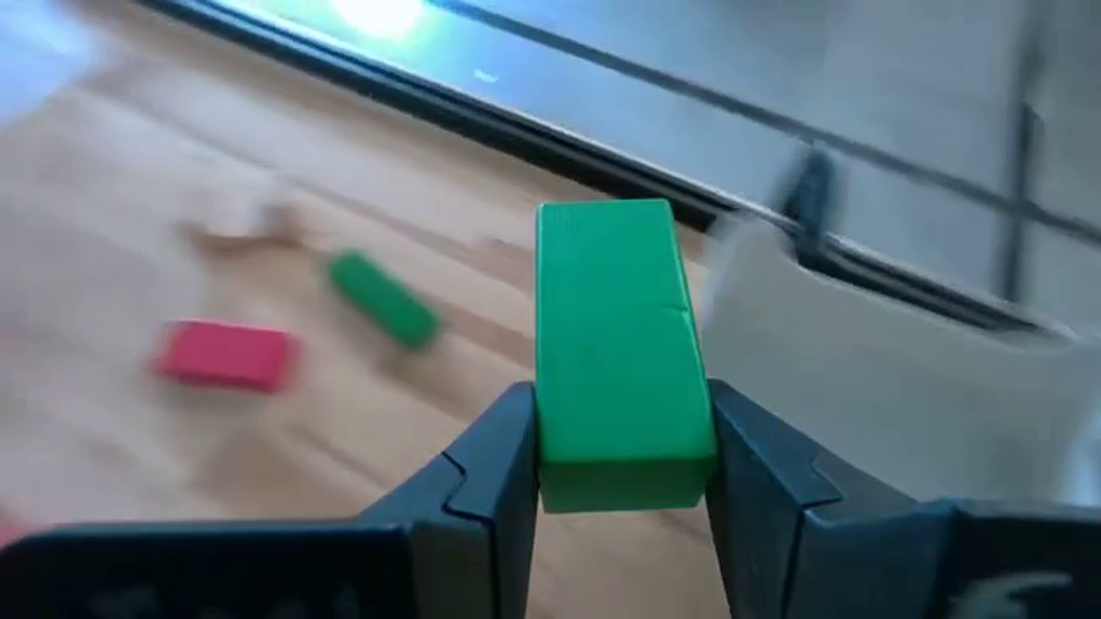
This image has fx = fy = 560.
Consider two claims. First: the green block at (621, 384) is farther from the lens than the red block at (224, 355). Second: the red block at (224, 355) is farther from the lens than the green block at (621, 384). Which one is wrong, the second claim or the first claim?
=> the first claim
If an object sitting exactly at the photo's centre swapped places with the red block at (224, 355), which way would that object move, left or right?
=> left
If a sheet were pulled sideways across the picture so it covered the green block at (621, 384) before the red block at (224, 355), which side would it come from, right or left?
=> right
